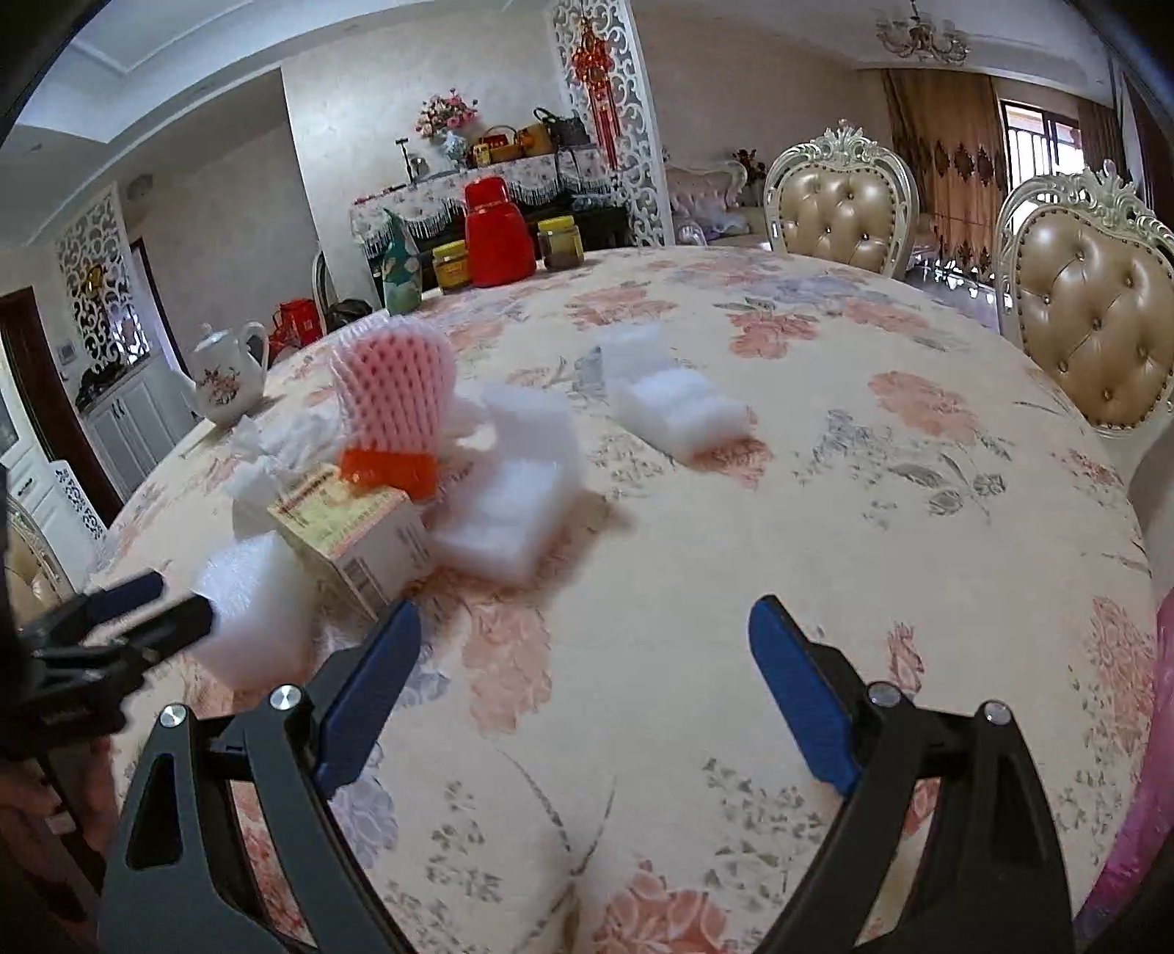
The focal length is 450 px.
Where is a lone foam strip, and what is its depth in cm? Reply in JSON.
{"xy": [679, 411], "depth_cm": 26.6}
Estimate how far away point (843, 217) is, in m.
0.942
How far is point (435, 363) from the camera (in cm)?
23.0
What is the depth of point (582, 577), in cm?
21.2
